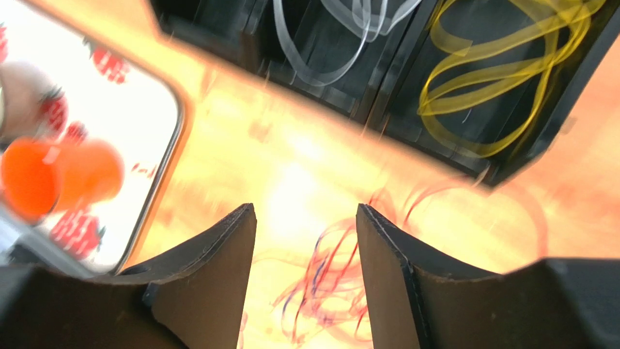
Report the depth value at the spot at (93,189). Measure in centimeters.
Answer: About 36 cm
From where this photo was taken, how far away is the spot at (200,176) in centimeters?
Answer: About 38 cm
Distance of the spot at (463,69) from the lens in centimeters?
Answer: About 28 cm
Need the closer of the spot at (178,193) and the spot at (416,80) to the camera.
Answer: The spot at (416,80)
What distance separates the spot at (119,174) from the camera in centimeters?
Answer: About 40 cm
